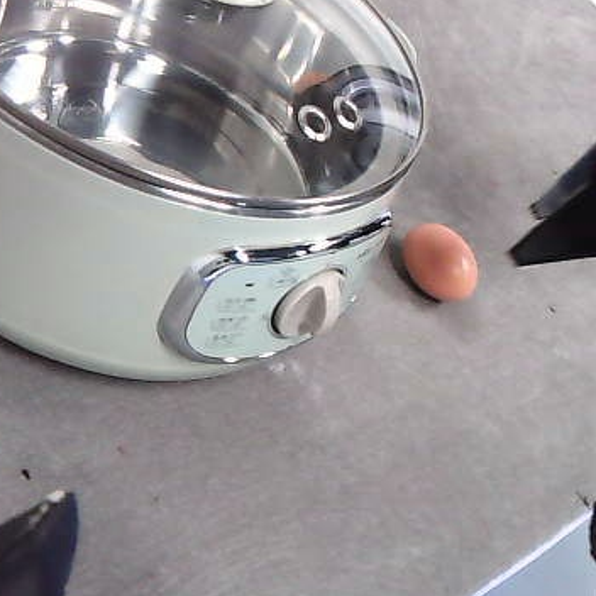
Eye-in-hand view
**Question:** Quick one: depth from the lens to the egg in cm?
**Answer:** The egg has a depth from the camera of 50.8 cm.

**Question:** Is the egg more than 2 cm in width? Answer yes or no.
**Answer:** yes

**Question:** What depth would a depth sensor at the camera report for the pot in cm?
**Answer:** The z-distance from the camera to the pot is 29.9 cm.

